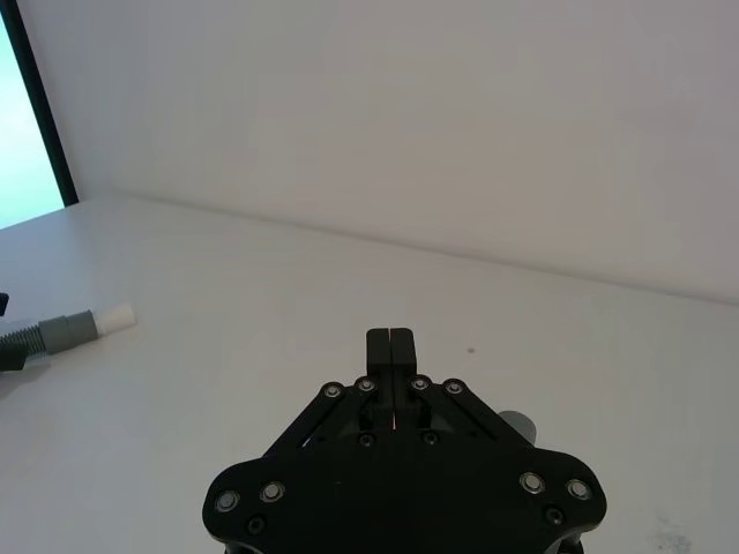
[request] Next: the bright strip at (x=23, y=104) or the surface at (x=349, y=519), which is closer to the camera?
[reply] The surface at (x=349, y=519), it seems.
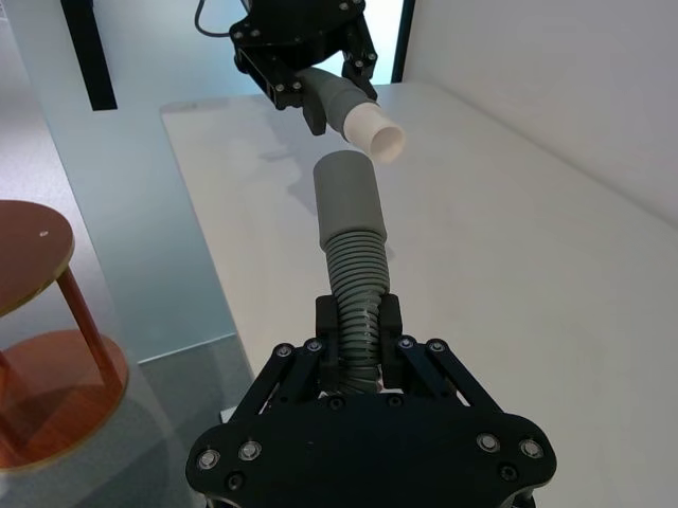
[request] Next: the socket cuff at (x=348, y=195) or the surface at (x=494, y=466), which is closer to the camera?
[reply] The surface at (x=494, y=466), it seems.
